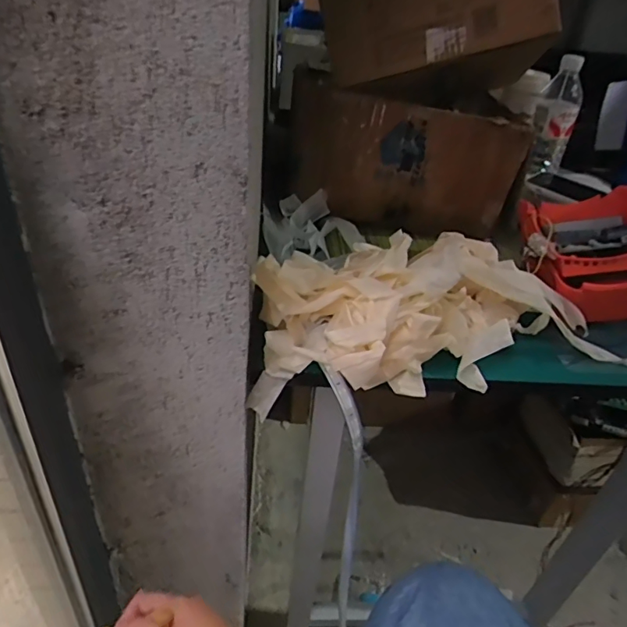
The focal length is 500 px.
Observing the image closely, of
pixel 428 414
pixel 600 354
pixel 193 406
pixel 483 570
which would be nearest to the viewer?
pixel 193 406

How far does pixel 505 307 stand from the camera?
50.9cm

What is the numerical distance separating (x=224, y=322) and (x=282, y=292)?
2.73 inches

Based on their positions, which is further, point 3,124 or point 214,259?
point 214,259

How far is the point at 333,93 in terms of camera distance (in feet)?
2.082

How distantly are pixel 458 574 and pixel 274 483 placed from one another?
81.2 cm

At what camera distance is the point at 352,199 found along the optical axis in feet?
2.208

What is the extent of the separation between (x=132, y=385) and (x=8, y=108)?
0.738 ft

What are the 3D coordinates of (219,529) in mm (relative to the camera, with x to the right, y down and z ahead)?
(-103, 236, 545)

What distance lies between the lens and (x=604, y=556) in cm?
113.6

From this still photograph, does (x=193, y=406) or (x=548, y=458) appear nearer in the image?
(x=193, y=406)

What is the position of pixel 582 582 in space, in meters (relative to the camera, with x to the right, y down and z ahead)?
(0.582, 0.584, 1.082)

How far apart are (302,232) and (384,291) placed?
0.803ft

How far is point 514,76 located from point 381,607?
726mm

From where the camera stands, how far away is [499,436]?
1.223m

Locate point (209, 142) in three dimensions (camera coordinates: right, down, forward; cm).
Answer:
(-6.6, -10.9, 31.7)

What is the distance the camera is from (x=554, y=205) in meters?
0.714

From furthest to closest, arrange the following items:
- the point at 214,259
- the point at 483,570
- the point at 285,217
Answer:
the point at 483,570
the point at 285,217
the point at 214,259

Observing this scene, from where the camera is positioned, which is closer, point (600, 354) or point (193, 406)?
point (193, 406)

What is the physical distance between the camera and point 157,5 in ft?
0.901

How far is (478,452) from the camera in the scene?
1290 millimetres

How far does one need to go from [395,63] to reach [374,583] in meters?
0.948

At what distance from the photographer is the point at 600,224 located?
1.843 feet
